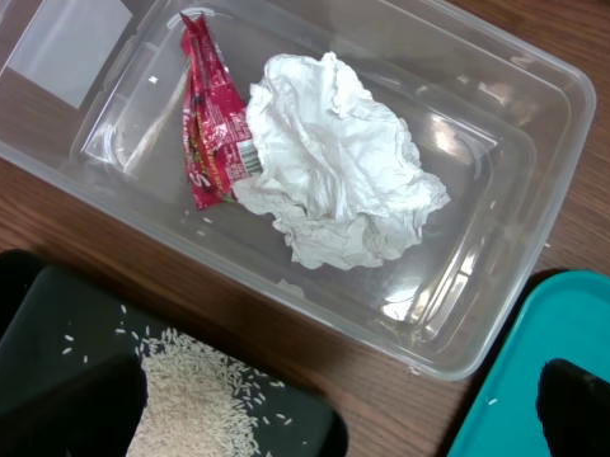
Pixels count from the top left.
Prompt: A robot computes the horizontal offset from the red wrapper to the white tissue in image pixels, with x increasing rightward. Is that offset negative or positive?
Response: positive

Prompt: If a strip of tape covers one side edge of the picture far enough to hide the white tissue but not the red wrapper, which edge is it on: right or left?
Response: right

